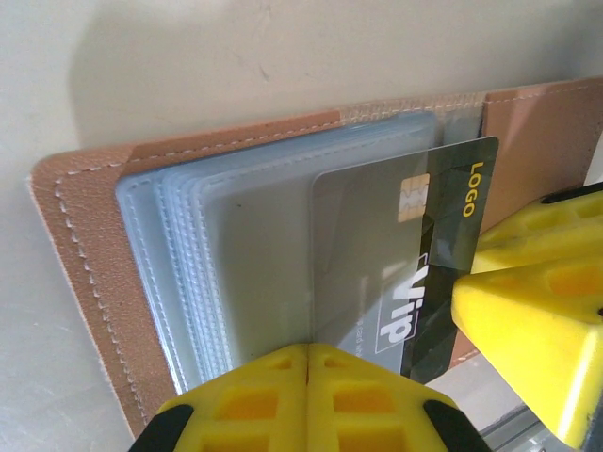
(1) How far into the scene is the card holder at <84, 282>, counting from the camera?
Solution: 2.6 inches.
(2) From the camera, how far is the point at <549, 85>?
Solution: 4.1 inches.
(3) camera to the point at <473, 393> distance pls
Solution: 7.1 inches.
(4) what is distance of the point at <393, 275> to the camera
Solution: 3.7 inches.
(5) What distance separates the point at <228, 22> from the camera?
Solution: 2.6 inches.
